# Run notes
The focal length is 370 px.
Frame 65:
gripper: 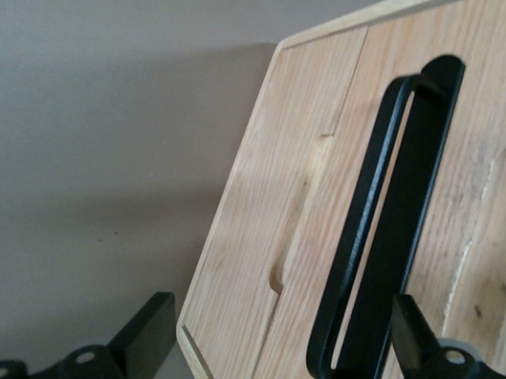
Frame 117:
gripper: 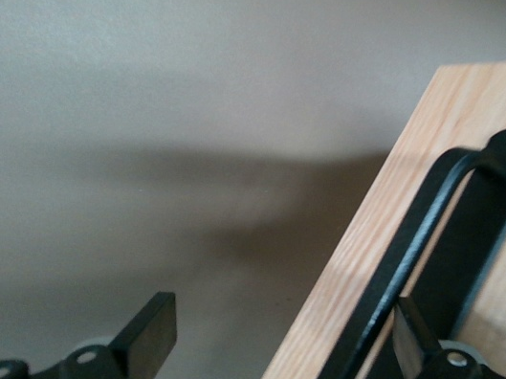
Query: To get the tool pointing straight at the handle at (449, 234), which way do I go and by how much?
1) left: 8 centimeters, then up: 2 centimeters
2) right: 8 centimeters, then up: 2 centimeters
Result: 2
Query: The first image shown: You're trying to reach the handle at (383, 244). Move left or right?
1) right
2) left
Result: 1
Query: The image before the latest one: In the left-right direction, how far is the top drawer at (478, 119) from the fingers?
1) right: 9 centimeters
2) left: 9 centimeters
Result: 1
